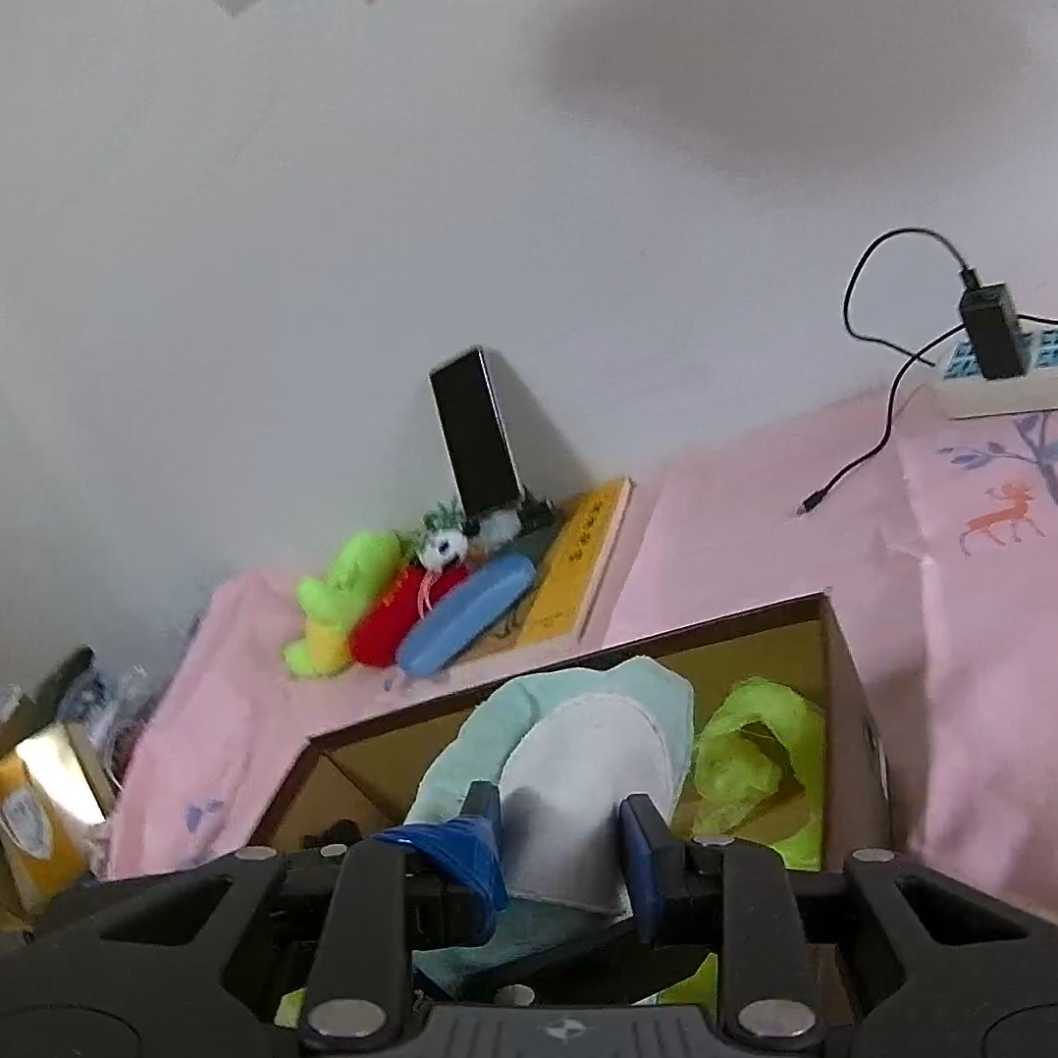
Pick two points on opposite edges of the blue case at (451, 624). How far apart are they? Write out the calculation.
True size ~ 15.3 cm
Edge pixels: (401, 669), (527, 557)
Apparent size = sqrt((527 - 401)**2 + (669 - 557)**2) = 169 px
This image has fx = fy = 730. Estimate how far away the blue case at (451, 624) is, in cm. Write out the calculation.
Depth = focal length * true size / apparent size = 730 * 15.3 / 169 = 66.1 cm
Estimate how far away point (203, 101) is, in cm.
55.5
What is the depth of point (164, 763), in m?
0.776
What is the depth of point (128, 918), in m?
0.067
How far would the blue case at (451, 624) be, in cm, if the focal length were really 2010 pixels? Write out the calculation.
Depth = focal length * true size / apparent size = 2010 * 15.3 / 169 = 182.0 cm
